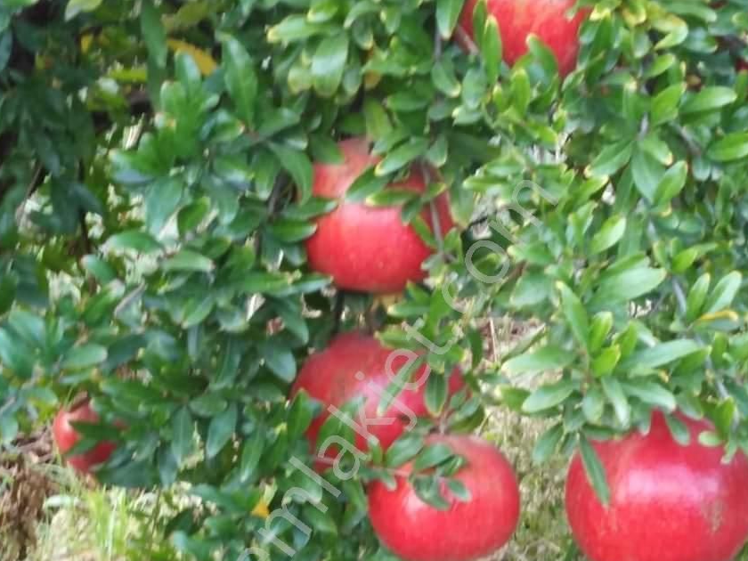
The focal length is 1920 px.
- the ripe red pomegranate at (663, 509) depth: 96 cm
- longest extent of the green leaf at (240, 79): 5 cm
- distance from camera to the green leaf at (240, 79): 100 cm
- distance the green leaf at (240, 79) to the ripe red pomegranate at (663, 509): 31 cm
